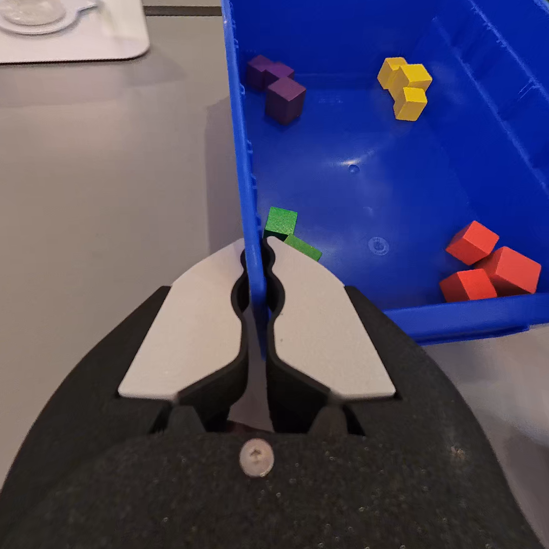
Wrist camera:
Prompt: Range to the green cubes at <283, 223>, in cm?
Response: About 19.5 cm from the camera.

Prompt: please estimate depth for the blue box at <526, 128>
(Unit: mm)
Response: The depth is 200 mm.

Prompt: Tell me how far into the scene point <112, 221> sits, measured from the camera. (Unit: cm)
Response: 20.8 cm from the camera.

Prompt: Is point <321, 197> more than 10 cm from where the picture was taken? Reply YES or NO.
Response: YES

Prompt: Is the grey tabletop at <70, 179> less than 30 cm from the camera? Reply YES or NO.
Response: YES

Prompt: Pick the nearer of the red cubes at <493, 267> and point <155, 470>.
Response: Point <155, 470>.

